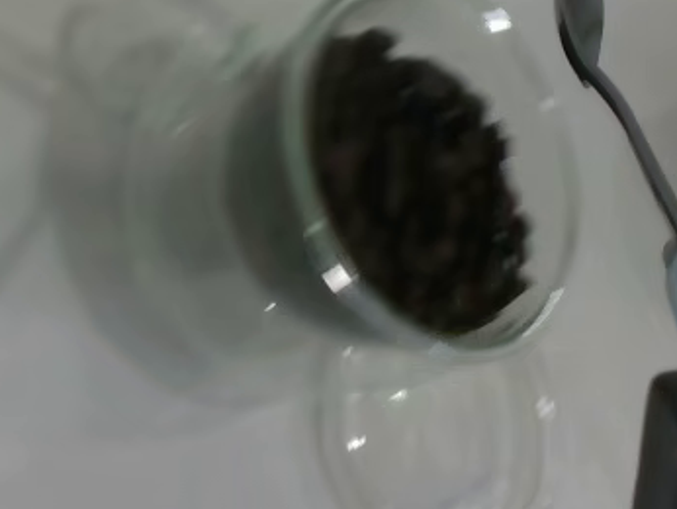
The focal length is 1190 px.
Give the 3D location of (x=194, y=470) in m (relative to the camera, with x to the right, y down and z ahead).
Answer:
(-0.036, 0.054, 0.305)

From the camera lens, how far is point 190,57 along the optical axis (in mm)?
322

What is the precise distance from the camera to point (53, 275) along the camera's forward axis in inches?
11.38

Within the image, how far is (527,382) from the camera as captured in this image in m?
0.382

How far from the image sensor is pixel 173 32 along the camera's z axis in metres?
0.322

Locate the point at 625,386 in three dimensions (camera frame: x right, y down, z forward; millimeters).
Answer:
(97, 45, 412)

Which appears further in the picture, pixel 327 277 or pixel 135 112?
pixel 135 112

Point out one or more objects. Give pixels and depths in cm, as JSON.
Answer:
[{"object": "lid", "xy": [441, 457], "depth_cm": 35.3}, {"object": "coffee cup", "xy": [196, 214], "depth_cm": 30.2}]

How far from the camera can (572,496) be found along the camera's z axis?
1.271 feet

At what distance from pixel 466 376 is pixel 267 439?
0.073 meters

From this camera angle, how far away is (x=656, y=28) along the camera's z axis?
0.460 m

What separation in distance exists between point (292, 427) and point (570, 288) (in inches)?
4.88

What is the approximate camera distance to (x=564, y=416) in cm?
39.1

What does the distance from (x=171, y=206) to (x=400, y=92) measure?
0.231 feet

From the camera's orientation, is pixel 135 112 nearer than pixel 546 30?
Yes

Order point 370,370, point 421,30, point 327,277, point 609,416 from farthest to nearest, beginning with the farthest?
point 609,416, point 370,370, point 421,30, point 327,277

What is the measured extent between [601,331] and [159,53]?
0.183 meters

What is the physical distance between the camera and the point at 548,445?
384 millimetres
